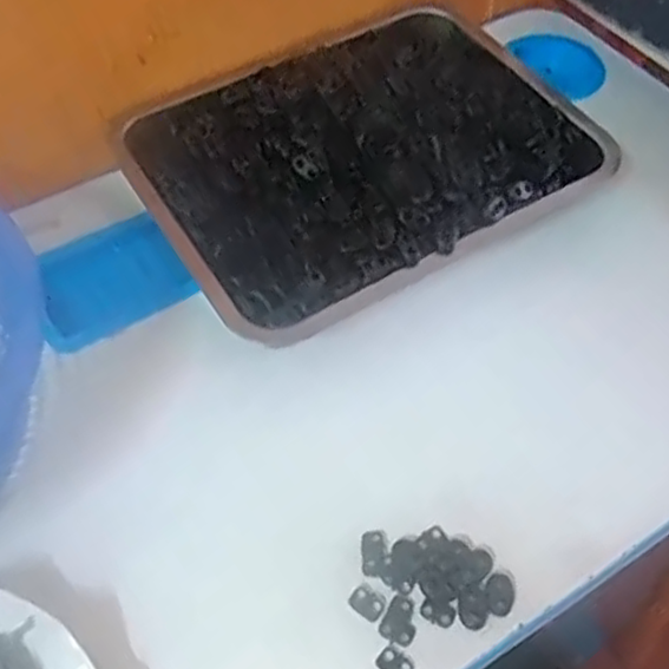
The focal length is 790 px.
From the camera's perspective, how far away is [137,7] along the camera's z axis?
1.804ft

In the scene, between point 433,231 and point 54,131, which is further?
point 54,131

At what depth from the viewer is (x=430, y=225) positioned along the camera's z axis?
508 millimetres

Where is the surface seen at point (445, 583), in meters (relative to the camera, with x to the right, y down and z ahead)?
(0.060, 0.134, 0.423)

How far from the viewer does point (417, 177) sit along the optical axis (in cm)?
51.5

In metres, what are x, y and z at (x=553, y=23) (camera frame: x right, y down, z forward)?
(0.202, -0.286, 0.717)

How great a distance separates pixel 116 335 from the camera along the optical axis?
535mm

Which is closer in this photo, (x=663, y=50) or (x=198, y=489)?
(x=198, y=489)

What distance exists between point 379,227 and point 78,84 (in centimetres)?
24.3

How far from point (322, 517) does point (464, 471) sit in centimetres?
11.6

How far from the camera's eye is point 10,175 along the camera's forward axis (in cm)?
55.8

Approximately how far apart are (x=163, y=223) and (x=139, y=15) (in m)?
0.16

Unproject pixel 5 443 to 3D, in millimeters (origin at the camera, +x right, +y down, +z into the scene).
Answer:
(-195, 64, 469)

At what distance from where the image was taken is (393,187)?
1.698ft

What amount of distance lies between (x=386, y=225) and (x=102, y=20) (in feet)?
0.81

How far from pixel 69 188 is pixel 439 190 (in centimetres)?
27.4

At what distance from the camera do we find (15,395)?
0.49 m

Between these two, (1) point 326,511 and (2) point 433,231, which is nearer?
(2) point 433,231

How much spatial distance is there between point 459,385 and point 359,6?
316 millimetres

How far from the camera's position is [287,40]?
61.9cm

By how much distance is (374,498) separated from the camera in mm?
579
